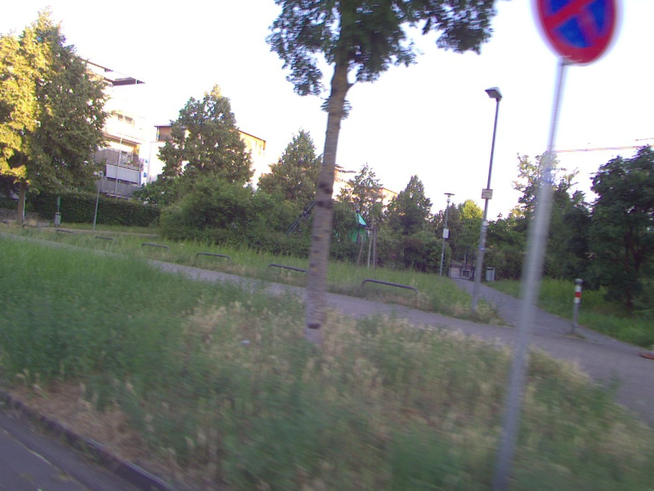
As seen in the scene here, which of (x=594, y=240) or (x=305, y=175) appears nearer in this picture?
(x=594, y=240)

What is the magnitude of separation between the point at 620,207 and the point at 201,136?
30.6m

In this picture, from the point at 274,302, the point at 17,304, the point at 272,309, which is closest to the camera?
the point at 17,304

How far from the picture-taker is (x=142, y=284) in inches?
310

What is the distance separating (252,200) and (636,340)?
18.7 m

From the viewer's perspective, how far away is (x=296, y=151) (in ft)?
151

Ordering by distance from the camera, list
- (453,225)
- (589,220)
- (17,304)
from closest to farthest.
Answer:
(17,304)
(589,220)
(453,225)

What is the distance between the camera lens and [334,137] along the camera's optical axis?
491 cm

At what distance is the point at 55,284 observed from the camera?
680 centimetres

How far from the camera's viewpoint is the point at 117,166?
48.7 m

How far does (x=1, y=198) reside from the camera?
35.7m

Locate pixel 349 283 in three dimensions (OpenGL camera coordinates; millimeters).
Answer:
(601, -951, -12145)

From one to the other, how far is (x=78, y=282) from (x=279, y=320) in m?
2.86

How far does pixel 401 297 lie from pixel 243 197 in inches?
597

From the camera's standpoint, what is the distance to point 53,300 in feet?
17.5

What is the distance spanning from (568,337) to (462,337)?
10.6 feet

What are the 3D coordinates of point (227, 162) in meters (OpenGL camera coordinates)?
(-7.07, 5.75, -34.19)

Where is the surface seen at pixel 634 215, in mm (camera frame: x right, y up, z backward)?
(8321, 766, -12045)

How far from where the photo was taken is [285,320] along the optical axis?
6.30 m

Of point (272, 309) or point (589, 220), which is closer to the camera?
point (272, 309)

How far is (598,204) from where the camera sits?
13.4 metres

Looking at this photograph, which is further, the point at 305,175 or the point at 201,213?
the point at 305,175

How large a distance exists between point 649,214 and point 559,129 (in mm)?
12731
